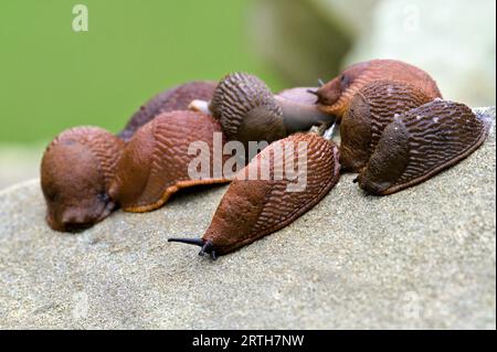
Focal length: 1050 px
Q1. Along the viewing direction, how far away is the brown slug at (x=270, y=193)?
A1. The brown slug at (x=270, y=193) lies at roughly 46.2 cm from the camera.

